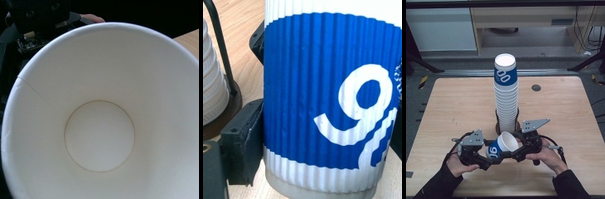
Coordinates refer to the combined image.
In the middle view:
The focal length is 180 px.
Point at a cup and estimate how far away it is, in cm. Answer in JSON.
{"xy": [331, 103], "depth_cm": 6.0}
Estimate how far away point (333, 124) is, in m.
0.062
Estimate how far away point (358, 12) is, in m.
0.054
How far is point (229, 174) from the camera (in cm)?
6.7
